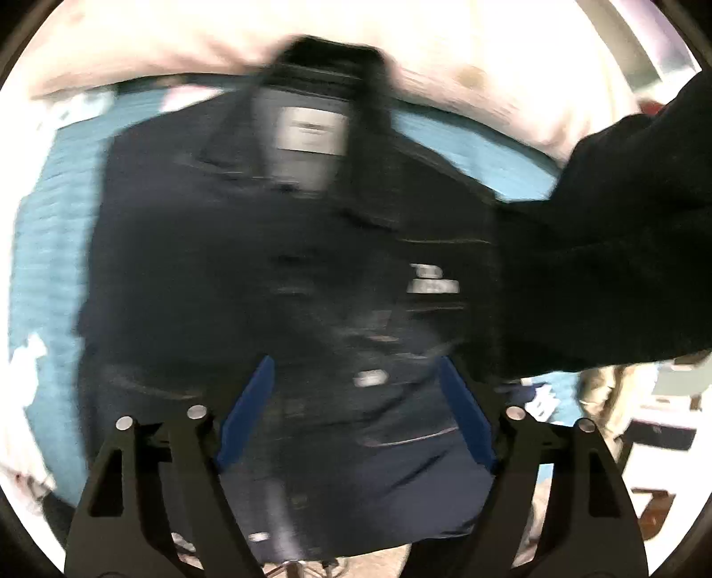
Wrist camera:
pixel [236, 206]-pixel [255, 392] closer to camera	Pixel [255, 392].
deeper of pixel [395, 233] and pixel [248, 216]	Pixel [395, 233].
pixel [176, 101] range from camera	206 mm.
